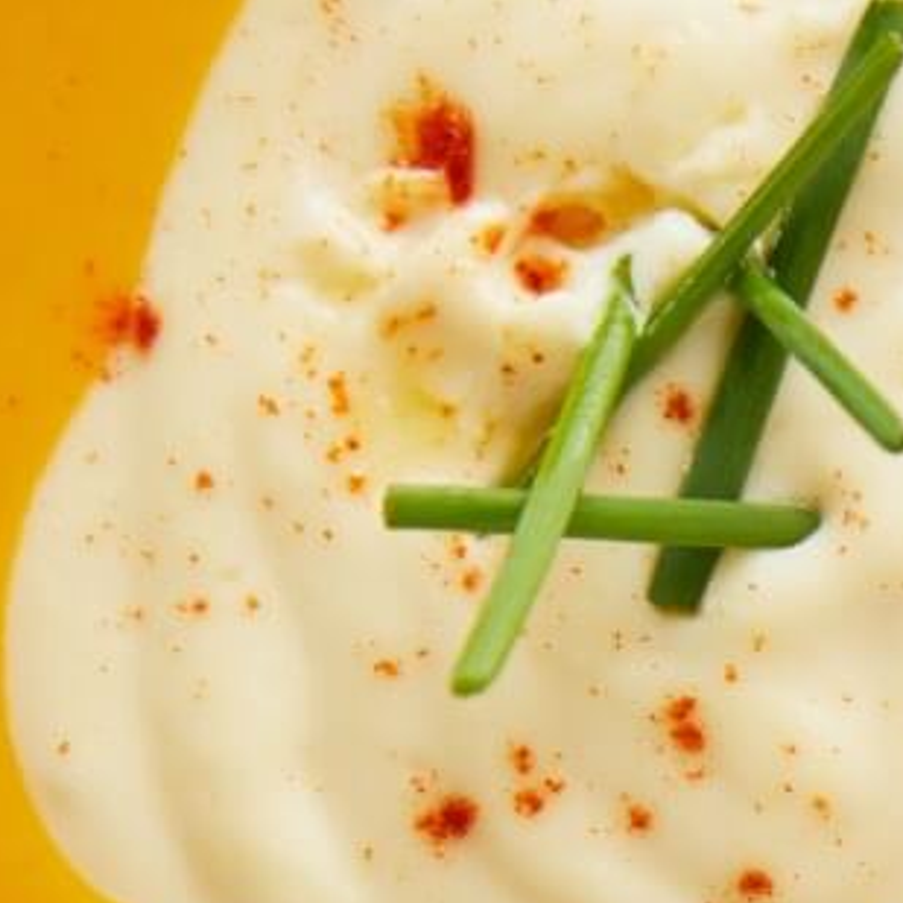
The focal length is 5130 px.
<question>I'd like the distance from the camera to pixel (664, 246). Tell me briefly.</question>
<answer>32.7 centimeters.</answer>
<question>how far away is the green chive garnish seen at (752, 337) from the camera in this shot
Tell me briefly.</question>
<answer>The green chive garnish seen at (752, 337) sits about 32.5 centimeters away.</answer>
<question>Check whether the distance from the camera to pixel (609, 252) exceeds 20 centimeters. Reply YES or NO.</question>
<answer>YES.</answer>
<question>distance the green chive garnish seen at (752, 337) and pixel (393, 673)
Tell me briefly.</question>
<answer>About 3.1 centimeters, straight-line.</answer>
